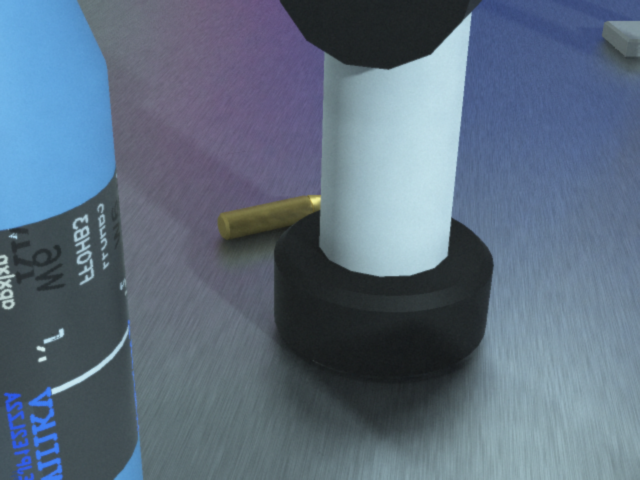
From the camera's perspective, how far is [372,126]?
30.2 centimetres

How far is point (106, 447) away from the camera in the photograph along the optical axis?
0.219 m

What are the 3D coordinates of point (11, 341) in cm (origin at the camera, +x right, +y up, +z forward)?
(-6.4, -2.1, 19.0)

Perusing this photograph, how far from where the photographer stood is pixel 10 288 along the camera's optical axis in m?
0.185

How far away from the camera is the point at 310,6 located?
280 mm

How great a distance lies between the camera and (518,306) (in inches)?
14.85

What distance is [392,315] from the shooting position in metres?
0.314

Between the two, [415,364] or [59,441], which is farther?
[415,364]

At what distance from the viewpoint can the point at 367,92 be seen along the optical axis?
297mm

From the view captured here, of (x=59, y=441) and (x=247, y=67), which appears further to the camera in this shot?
(x=247, y=67)

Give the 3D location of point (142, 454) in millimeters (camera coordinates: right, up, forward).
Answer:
(-57, -68, 293)

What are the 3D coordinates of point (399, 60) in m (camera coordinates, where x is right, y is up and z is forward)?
(0.024, 0.054, 0.278)

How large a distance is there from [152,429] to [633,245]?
24.4cm

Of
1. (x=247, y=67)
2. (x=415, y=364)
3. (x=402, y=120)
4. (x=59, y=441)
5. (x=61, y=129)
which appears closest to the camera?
(x=61, y=129)

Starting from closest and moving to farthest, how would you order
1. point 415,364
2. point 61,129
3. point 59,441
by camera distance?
point 61,129
point 59,441
point 415,364

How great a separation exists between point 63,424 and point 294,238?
15.8 centimetres

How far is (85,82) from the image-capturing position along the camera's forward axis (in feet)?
0.602

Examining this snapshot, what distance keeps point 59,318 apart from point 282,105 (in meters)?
0.408

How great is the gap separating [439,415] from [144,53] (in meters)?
0.452

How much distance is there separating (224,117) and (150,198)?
0.398ft

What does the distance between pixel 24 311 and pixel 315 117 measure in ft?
1.299

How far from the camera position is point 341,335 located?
0.321 meters
